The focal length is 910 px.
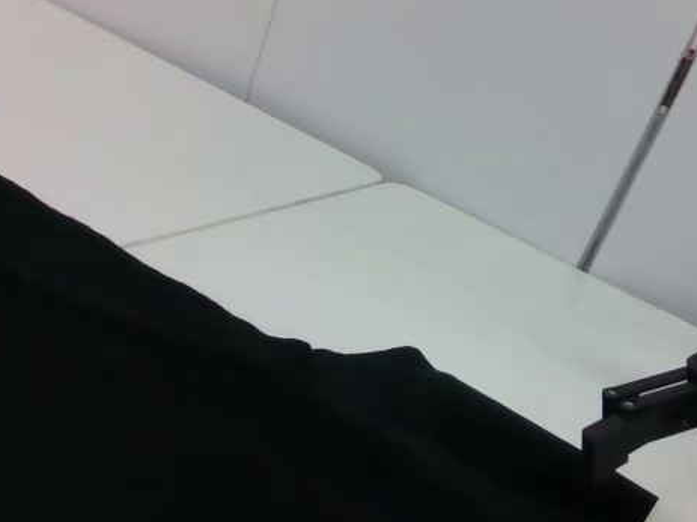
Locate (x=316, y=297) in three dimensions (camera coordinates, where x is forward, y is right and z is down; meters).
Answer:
(0.582, -0.020, 0.023)

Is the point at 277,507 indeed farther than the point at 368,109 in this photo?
No

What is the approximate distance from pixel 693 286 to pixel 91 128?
51.8cm

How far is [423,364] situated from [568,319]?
218 millimetres

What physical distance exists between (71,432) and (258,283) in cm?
21.3

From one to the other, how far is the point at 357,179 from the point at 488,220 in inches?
5.15

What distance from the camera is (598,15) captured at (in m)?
0.783

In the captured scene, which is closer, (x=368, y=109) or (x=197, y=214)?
(x=197, y=214)

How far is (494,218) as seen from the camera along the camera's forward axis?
863 mm

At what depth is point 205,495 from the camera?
36.5 centimetres

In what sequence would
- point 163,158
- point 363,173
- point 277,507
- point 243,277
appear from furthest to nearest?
1. point 363,173
2. point 163,158
3. point 243,277
4. point 277,507

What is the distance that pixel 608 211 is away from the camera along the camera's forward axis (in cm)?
81.3

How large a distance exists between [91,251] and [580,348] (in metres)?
0.348

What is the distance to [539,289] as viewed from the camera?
29.33 inches

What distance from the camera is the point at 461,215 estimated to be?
86.2cm

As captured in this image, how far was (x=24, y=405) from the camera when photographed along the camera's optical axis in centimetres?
38.0

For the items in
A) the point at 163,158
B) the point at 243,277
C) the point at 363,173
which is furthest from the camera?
the point at 363,173

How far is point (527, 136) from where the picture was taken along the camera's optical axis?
0.832 m

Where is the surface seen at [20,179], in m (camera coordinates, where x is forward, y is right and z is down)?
(0.587, -0.207, -0.051)

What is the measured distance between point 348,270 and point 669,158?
0.318 metres

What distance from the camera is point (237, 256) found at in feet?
1.964

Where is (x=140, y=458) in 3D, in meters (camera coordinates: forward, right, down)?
(0.373, -0.084, 0.080)
